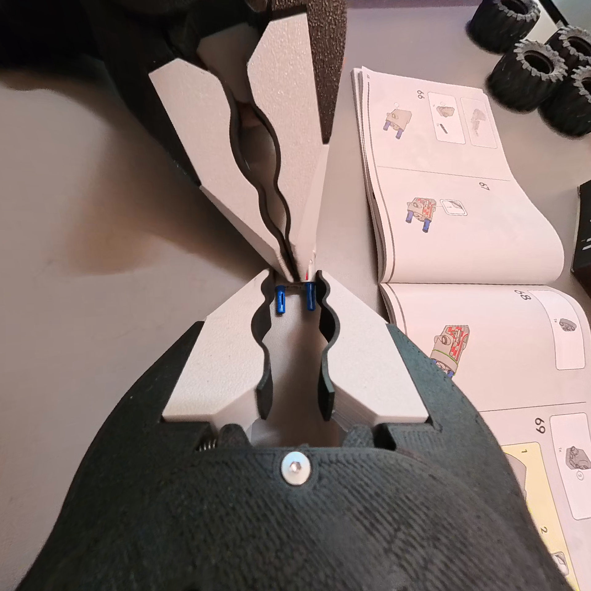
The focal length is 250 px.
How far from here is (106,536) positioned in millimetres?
41

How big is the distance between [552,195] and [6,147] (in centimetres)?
39.8

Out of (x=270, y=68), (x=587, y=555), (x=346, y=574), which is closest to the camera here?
(x=346, y=574)

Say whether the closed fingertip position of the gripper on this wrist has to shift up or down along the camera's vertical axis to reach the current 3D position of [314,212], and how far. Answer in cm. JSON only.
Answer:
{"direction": "up", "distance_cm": 2.5}

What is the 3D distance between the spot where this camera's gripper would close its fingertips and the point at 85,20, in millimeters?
217

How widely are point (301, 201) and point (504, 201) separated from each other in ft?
0.572

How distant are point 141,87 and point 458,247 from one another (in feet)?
0.608

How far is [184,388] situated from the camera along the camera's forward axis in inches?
2.74

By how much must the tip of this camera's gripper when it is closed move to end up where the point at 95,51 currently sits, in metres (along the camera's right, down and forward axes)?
(-0.143, -0.160, 0.025)

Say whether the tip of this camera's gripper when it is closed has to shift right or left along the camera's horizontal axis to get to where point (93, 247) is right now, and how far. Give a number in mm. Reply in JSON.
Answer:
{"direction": "left", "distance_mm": 118}

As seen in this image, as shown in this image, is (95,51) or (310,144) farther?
(95,51)

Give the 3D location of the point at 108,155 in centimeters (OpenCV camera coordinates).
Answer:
(-12.3, -9.2, 16.2)

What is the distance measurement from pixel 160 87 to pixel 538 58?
329 millimetres

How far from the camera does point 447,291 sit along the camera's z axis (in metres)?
0.159

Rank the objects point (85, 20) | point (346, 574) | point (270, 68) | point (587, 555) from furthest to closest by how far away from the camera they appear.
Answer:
1. point (85, 20)
2. point (587, 555)
3. point (270, 68)
4. point (346, 574)

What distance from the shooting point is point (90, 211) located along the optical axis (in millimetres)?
150

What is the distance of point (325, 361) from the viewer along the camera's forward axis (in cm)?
7.8

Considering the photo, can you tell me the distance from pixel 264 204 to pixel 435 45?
0.281 meters

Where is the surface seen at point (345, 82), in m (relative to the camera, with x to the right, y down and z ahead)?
(0.043, -0.182, 0.212)

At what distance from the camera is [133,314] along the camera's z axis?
0.138 meters

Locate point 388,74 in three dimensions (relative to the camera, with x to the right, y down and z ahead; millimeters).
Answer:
(83, -196, 220)

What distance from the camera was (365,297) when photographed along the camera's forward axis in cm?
16.0

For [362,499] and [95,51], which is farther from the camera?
[95,51]

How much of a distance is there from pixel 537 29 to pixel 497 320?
366 mm

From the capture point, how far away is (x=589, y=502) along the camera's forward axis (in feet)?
0.465

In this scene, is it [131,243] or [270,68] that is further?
[131,243]

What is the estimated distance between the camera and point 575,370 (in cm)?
15.2
